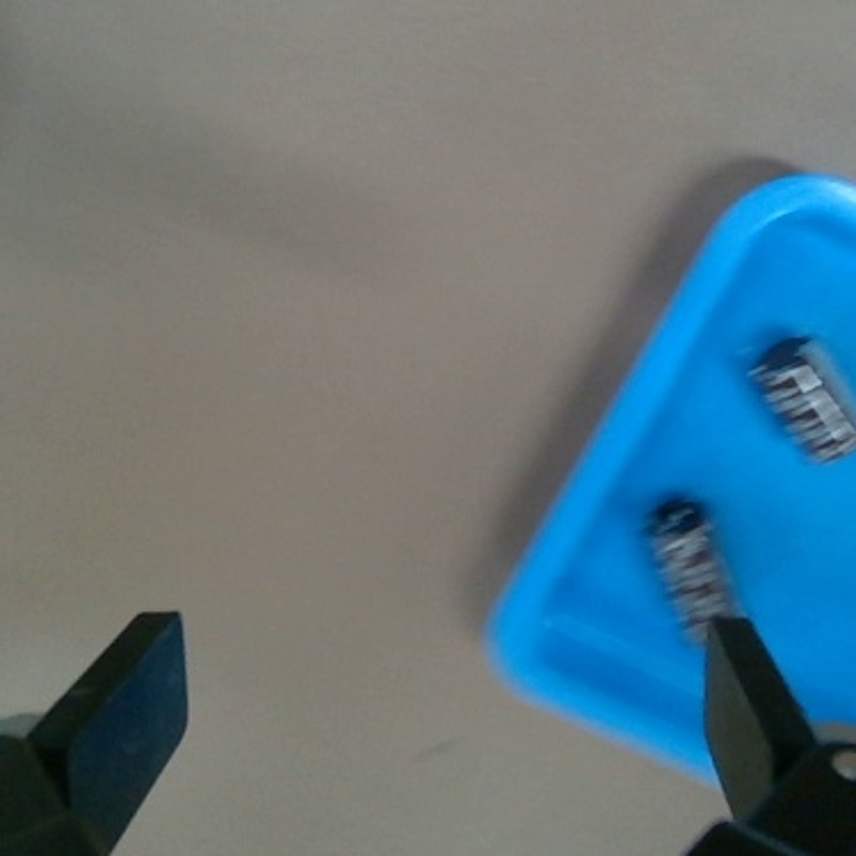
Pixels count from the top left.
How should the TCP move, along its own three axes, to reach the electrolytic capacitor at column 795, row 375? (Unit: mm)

Right: 127 mm, up: 27 mm and forward: 191 mm

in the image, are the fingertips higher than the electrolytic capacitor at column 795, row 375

No

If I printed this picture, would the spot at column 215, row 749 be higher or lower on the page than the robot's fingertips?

Lower

